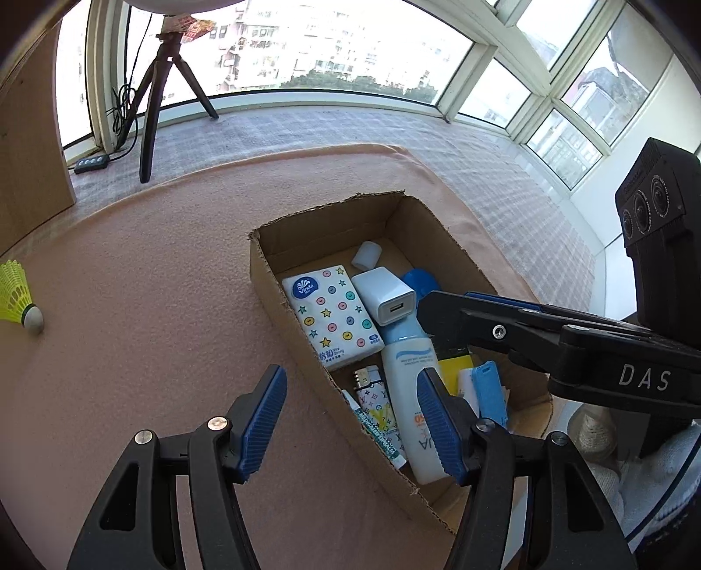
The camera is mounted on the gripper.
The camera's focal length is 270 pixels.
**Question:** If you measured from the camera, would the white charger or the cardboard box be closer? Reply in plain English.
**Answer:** Should be the white charger.

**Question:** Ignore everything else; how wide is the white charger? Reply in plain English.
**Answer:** Best guess: 36mm.

